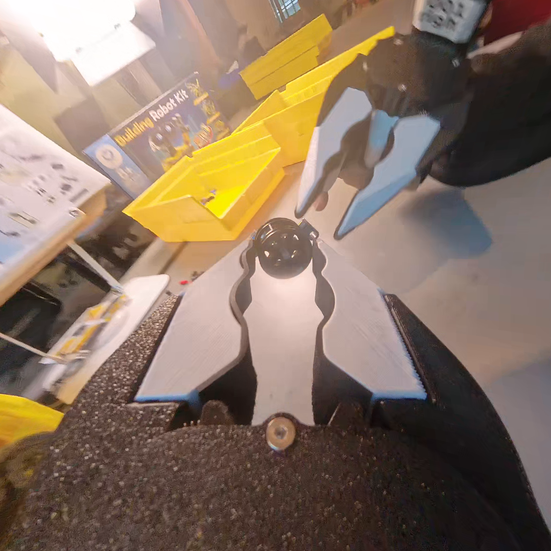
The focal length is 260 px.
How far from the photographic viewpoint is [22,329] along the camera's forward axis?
1793 millimetres

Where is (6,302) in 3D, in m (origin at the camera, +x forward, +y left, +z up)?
(1.746, 1.683, -0.168)

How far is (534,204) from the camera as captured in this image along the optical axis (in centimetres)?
20.1

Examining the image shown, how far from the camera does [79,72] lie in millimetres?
571

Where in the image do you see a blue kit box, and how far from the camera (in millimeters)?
[167,117], 610 millimeters

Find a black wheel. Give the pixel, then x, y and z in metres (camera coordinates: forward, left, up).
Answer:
[282, 256], at (0.138, -0.005, 0.010)

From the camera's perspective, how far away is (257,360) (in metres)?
0.252

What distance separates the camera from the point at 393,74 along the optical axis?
172 millimetres

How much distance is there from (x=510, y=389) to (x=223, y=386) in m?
0.167

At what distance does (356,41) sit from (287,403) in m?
0.999

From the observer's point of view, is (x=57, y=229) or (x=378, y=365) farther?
(x=57, y=229)

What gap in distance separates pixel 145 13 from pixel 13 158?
1.486 ft

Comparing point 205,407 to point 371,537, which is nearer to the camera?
point 371,537

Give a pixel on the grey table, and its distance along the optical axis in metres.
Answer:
(497, 311), 0.167 metres

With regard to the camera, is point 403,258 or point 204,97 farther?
point 204,97

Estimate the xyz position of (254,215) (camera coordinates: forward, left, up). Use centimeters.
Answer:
(46.9, 3.4, 10.9)

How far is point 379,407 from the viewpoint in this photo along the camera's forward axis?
6.2cm

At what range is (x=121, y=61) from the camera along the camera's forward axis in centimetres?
58.5

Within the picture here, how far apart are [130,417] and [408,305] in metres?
0.202

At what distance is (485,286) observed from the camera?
0.181 metres
